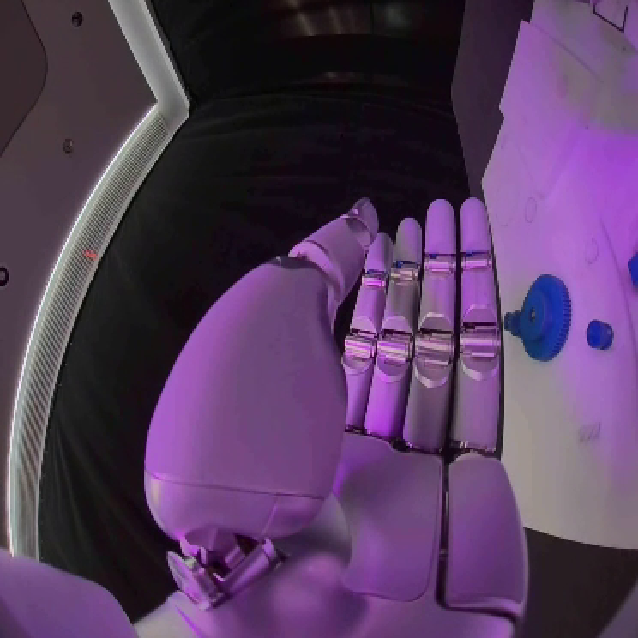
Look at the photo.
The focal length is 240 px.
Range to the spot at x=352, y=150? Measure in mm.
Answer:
Around 817 millimeters
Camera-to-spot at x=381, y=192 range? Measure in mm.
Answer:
Around 734 millimeters
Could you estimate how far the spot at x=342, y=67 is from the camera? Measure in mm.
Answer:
Around 930 millimeters
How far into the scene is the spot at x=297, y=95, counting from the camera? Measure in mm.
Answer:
Around 1019 millimeters
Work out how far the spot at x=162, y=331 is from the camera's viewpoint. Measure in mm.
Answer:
Around 709 millimeters
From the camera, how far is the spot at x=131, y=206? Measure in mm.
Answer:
Around 981 millimeters
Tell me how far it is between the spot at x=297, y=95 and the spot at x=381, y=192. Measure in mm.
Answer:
Around 766 millimeters
